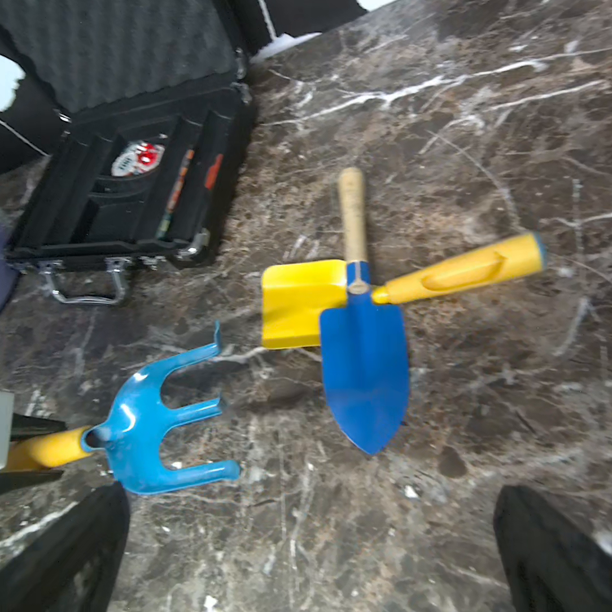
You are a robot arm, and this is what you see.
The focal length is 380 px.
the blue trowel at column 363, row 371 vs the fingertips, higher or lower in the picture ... higher
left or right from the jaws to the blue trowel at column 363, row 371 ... right
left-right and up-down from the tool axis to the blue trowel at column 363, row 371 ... right: 3.7 centimeters / down: 8.1 centimeters
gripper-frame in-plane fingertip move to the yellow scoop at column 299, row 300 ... left: 0.8 centimeters / down: 5.7 centimeters
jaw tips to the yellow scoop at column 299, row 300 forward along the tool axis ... 20.2 centimeters
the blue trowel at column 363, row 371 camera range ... 26.4 centimeters
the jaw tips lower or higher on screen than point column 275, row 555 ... higher
